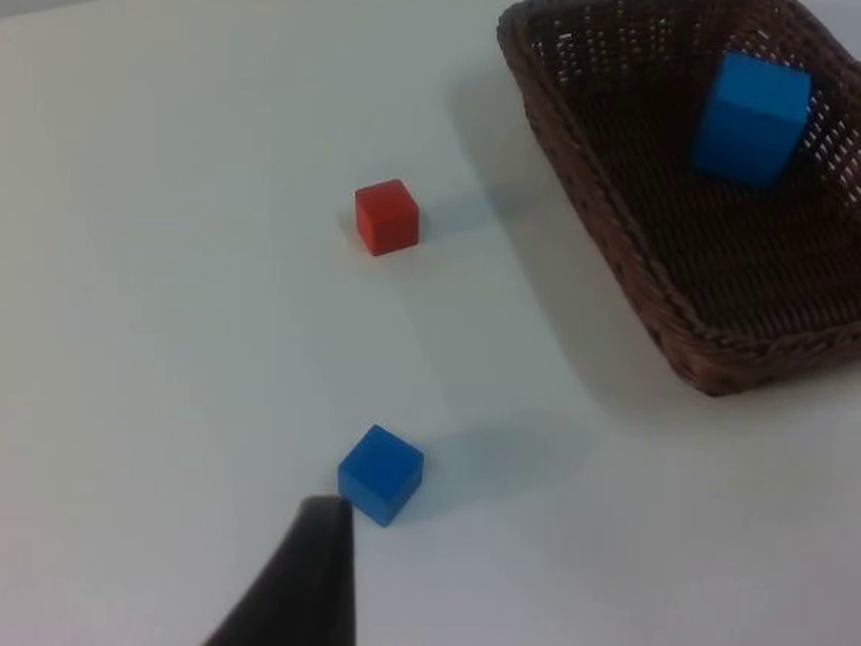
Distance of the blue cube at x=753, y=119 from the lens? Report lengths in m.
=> 0.53 m.
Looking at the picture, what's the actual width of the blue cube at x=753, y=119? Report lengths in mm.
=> Around 55 mm, I'd say.
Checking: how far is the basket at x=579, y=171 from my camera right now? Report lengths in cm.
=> Roughly 49 cm from the viewpoint.
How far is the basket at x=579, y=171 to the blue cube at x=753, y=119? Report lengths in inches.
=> My estimate is 4 in.
